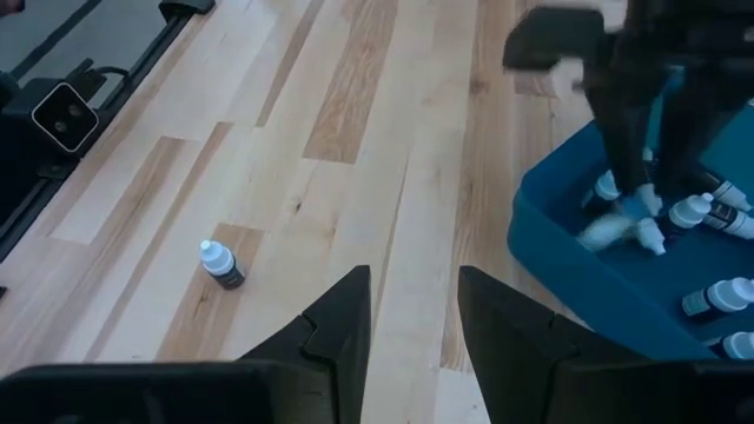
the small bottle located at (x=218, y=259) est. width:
2 centimeters
